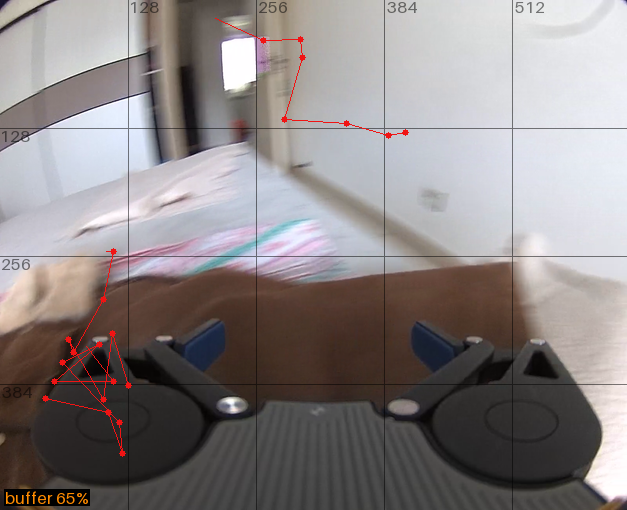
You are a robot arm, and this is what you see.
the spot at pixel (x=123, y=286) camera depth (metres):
0.4
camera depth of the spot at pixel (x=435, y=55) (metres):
0.8
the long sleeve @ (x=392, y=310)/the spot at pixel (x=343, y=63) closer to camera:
long sleeve @ (x=392, y=310)
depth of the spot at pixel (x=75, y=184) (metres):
1.5
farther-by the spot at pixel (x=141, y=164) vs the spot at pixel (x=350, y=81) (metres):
0.5
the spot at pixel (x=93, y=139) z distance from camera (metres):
1.5
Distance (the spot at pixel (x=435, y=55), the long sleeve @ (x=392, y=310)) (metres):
1.0
